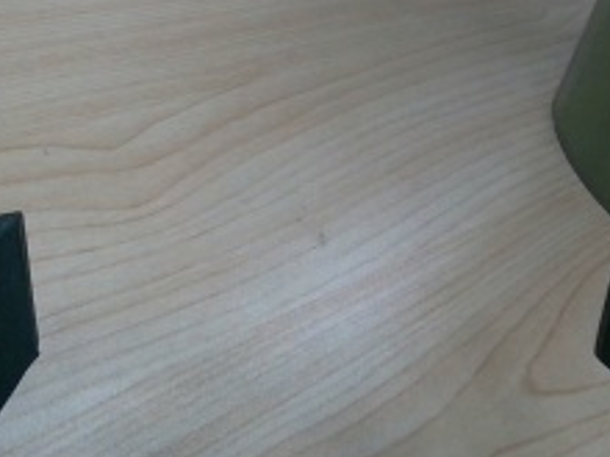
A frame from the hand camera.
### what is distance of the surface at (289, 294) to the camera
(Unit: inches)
Its depth is about 5.9 inches.

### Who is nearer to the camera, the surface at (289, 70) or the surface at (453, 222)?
The surface at (453, 222), I think.

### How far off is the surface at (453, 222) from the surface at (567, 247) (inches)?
Approximately 1.3 inches.

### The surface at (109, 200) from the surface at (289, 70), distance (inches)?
Best guess: 3.5 inches.

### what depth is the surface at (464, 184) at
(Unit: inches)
Depth: 7.5 inches.

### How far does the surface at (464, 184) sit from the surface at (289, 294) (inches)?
About 2.9 inches, straight-line.

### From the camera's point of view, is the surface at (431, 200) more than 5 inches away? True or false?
true

